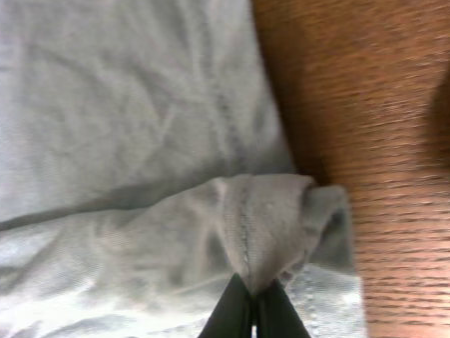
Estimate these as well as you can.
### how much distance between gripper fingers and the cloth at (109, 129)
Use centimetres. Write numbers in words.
Seven centimetres.

